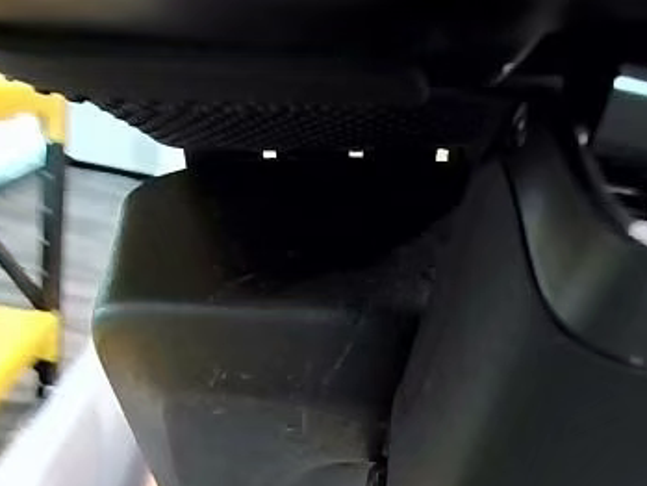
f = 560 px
Is point (623, 282) more distant from the camera than 7.4 centimeters?
a: Yes b: No

b: No

How far away does point (462, 316) sit from the point where this was shot?
a: 15.1 centimeters b: 4.0 centimeters c: 29.5 centimeters d: 7.8 centimeters

d: 7.8 centimeters

What's the range from the camera to point (481, 292)?
a: 23.7 centimeters b: 13.2 centimeters c: 42.5 centimeters d: 7.4 centimeters

d: 7.4 centimeters

Tell me if point (110, 102) is nearer to the camera than 10 centimeters.
a: No b: Yes

b: Yes

